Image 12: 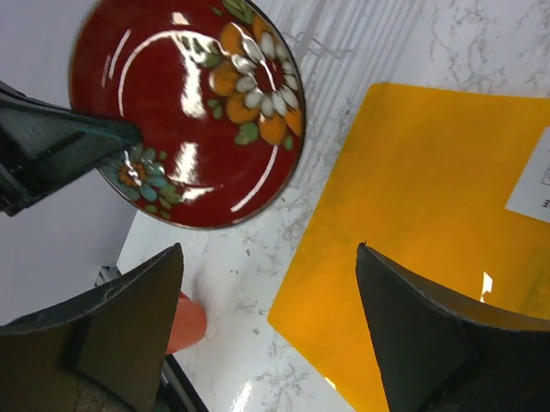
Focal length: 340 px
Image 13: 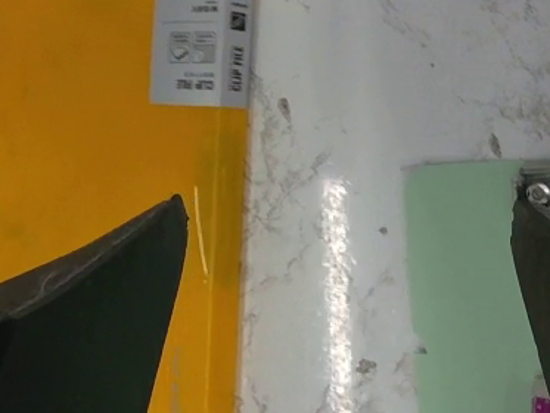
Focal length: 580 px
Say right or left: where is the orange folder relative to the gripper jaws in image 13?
left

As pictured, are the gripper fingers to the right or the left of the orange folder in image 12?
left

